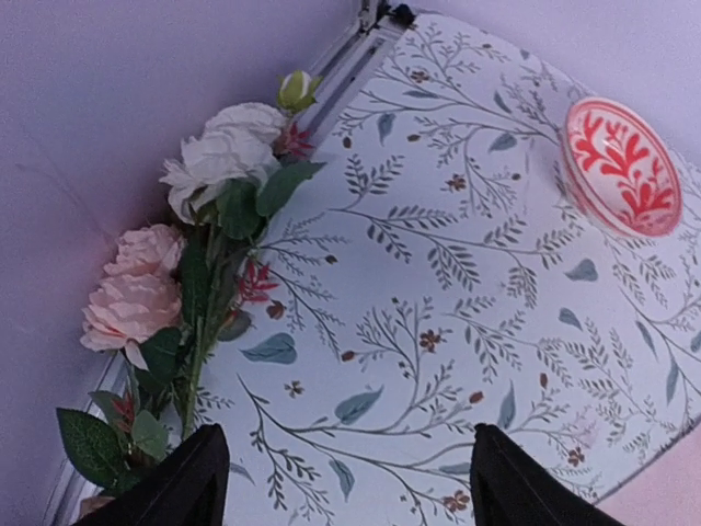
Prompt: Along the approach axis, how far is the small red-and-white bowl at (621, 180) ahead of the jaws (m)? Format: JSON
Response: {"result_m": 0.188}

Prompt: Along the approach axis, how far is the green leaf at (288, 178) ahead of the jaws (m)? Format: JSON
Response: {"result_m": 0.175}

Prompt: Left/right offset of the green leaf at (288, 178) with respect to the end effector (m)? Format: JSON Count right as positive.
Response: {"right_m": -0.039}

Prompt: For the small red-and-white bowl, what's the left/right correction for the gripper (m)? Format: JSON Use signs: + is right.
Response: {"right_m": 0.224}

